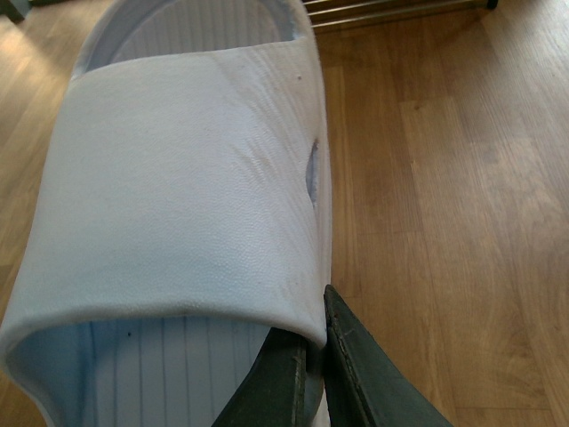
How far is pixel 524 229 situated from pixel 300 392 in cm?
60.2

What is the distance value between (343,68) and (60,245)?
833 mm

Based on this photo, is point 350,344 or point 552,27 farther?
point 552,27

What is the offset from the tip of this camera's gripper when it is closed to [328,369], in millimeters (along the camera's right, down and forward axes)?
(2, 11, -22)

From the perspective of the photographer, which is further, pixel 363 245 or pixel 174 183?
pixel 363 245

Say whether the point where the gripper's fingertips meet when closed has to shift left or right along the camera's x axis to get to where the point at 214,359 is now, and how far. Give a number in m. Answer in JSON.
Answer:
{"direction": "left", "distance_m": 0.031}

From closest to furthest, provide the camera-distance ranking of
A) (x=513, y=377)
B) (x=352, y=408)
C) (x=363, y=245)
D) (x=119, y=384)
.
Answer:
1. (x=352, y=408)
2. (x=119, y=384)
3. (x=513, y=377)
4. (x=363, y=245)

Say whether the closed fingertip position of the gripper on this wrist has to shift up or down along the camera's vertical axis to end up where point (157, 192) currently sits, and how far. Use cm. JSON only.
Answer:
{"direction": "up", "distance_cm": 2.8}

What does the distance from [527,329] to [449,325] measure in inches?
3.86

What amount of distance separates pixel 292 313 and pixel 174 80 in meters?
0.063

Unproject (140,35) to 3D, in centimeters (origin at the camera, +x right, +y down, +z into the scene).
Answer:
(-4.8, -6.2, 11.8)

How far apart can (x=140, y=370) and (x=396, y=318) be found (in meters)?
0.457

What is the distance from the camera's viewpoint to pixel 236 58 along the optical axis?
9.2cm

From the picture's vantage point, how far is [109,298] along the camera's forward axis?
0.065 metres

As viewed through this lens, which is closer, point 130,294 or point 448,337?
point 130,294

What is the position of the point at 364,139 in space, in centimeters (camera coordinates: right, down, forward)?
(15.5, -15.3, 69.1)

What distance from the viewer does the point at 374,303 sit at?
525 mm

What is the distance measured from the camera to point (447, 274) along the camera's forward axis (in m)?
0.527

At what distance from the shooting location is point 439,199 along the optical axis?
1.948 ft

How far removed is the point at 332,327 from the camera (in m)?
0.076

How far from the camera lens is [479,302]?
49.9 cm

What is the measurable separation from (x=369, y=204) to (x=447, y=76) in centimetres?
35.2

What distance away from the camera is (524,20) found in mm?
778

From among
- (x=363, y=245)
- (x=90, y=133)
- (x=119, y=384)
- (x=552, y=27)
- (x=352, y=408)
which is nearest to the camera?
(x=352, y=408)

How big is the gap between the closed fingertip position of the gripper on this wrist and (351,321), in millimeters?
24

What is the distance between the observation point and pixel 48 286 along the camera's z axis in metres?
0.071

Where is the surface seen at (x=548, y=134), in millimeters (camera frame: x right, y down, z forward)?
(462, -146, 615)
